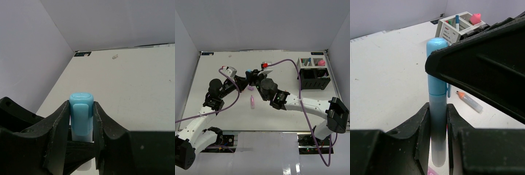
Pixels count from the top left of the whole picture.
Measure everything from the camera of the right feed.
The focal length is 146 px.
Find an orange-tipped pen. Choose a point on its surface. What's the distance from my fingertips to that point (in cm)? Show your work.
Where the fingertips would meet: at (439, 106), depth ≈ 14.9 cm
Orange-tipped pen: at (470, 102), depth ≈ 47.9 cm
Forward = object depth − fingertip depth = 47.9 − 14.9 = 33.0 cm
Right of the fingertips ≈ 8.9 cm
Down from the fingertips ≈ 2.3 cm
Total distance = √(forward² + right² + down²) = √(33.0² + 8.9² + 2.3²) = 34.3 cm
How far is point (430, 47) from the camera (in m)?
0.097
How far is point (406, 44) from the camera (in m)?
0.598
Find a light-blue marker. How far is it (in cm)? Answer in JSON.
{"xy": [437, 81], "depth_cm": 10.4}
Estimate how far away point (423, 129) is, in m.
0.083
